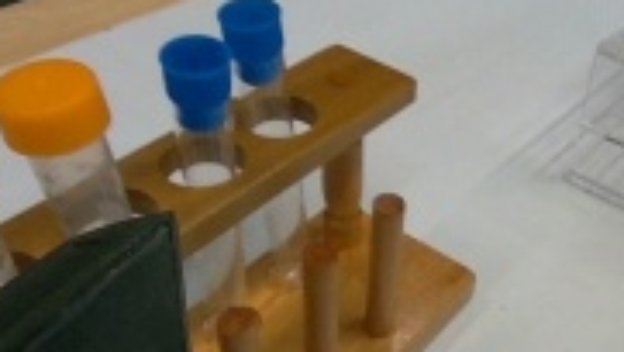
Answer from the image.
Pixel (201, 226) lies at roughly 19.7 cm from the camera.
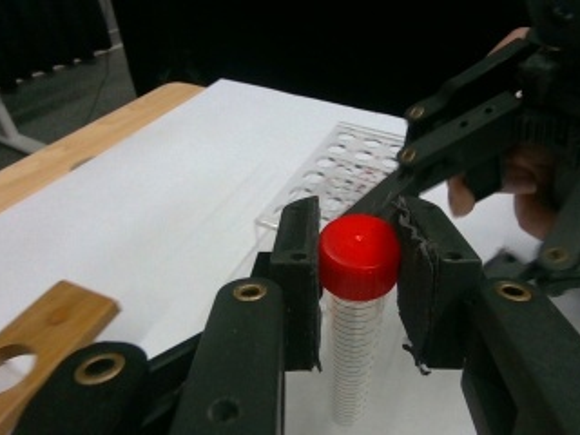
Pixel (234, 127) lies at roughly 50.5 cm from the camera.
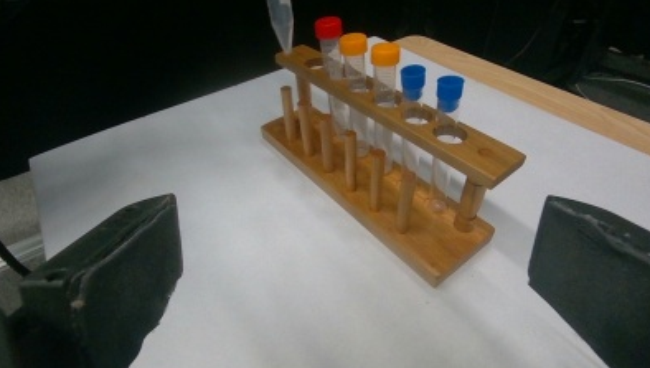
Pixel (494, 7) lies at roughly 132.8 cm from the camera.
